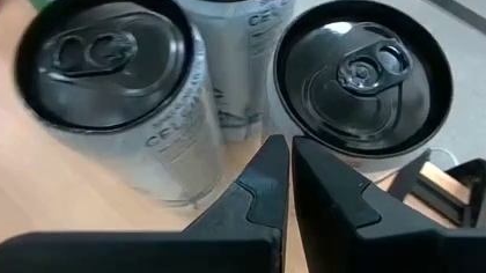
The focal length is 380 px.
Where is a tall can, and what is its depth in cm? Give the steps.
Pixel: (113, 76)
Edge pixels: (89, 156), (182, 12)
Size in pixels = √((182 - 89)² + (156 - 12)²) = 171 px
Physical size ≈ 5.2 cm
Depth = focal length · physical size / size in pixels = 380 · 5.2 / 171 = 11.6 cm
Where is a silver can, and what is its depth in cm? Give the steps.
Pixel: (360, 88)
Edge pixels: (277, 47), (443, 120)
Size in pixels = √((443 - 277)² + (120 - 47)²) = 181 px
Physical size ≈ 6.0 cm
Depth = focal length · physical size / size in pixels = 380 · 6.0 / 181 = 12.6 cm
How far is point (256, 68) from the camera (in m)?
0.17
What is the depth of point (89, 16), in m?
0.12
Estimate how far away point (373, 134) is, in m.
0.12
